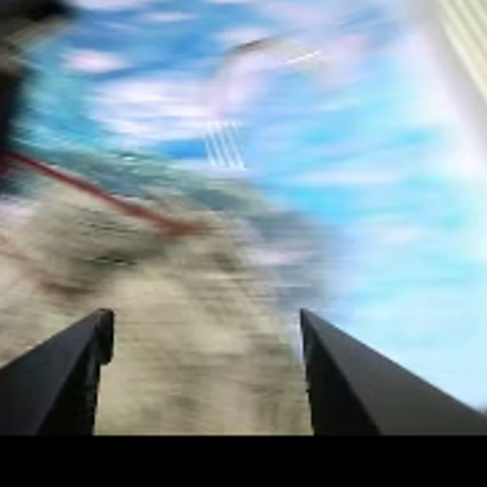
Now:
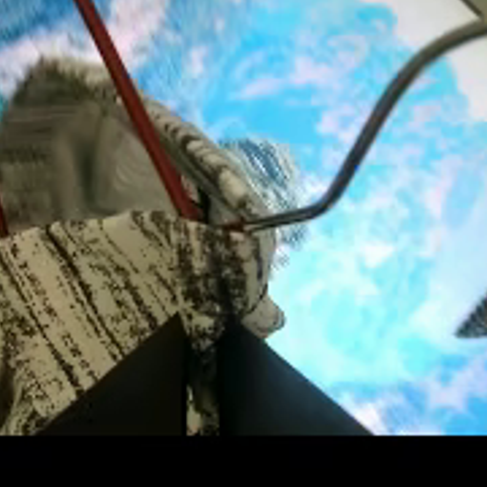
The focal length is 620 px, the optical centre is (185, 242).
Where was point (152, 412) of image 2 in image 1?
on the gripper
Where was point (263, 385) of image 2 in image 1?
on the gripper
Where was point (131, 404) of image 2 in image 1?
on the gripper
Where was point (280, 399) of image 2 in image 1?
on the gripper
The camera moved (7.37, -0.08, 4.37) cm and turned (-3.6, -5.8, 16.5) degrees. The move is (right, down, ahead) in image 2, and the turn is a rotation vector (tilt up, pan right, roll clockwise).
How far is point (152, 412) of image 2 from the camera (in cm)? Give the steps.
Same point in image 1: it moves with the camera, so can't triangulate
Depth ≈ 11.0 cm
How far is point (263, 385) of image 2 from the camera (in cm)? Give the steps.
Same point in image 1: it moves with the camera, so can't triangulate
Depth ≈ 12.1 cm
